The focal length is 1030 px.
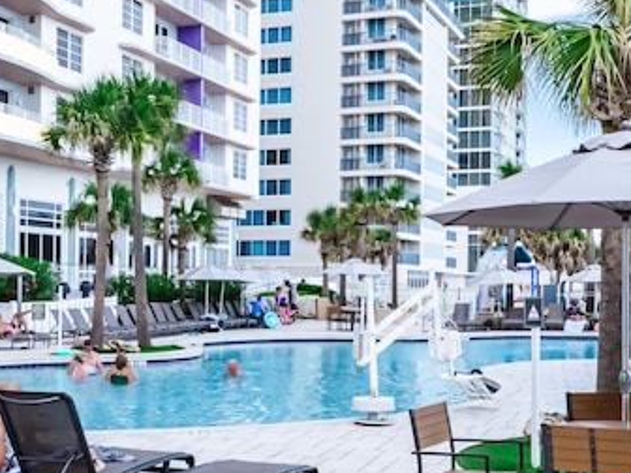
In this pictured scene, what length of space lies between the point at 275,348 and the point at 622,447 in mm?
24245

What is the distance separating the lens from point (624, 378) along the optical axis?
7.03 m

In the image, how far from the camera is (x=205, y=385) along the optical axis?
789 inches

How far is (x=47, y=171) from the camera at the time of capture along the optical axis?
3711cm

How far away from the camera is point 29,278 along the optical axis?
31552 mm

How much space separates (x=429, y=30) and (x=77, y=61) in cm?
4460

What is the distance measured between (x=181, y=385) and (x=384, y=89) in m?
54.0

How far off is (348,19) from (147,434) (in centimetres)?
6313

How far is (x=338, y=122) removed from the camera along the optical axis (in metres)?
72.3

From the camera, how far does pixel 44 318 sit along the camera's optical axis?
89.7 feet

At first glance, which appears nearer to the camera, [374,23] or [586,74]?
[586,74]

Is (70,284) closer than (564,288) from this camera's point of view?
Yes

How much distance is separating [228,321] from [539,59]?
26.0 meters

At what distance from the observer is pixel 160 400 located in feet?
58.0

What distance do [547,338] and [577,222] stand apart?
2516cm

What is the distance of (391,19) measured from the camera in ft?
235

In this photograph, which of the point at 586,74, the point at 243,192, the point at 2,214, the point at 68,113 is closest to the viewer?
the point at 586,74

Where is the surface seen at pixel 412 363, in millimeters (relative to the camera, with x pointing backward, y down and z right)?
(-25355, 3129, 2387)

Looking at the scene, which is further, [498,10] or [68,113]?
[68,113]

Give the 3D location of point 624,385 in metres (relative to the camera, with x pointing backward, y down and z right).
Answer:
(-7.07, 1.03, 2.13)

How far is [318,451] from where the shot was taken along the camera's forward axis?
10498 mm

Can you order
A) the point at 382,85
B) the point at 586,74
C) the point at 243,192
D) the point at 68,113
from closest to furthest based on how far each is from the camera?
the point at 586,74, the point at 68,113, the point at 243,192, the point at 382,85

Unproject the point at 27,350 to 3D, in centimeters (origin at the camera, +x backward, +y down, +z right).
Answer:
(-2516, 278, -705)
